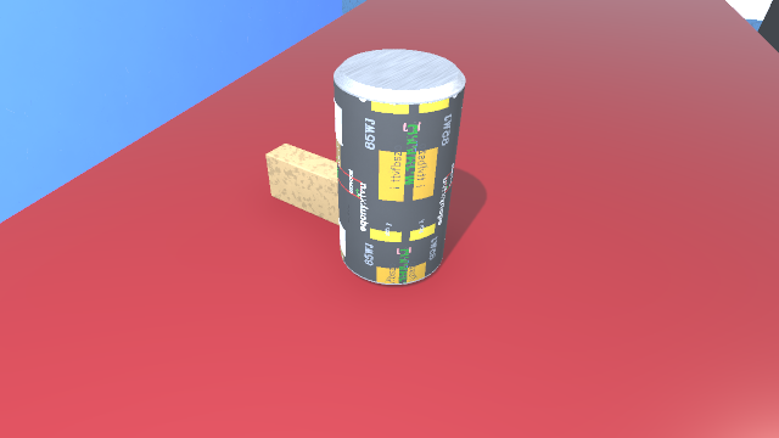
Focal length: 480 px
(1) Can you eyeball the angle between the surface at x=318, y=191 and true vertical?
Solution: 0 deg.
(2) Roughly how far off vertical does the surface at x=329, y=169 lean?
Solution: 89 deg.
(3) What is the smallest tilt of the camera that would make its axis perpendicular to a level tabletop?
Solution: 53 deg.
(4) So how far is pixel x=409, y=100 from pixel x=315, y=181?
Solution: 4.9in.
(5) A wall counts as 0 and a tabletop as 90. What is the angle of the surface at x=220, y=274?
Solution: 90 deg.
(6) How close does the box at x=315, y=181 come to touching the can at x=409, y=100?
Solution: 0.3in.
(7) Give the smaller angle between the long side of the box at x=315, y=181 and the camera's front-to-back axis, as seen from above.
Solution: 59 deg.
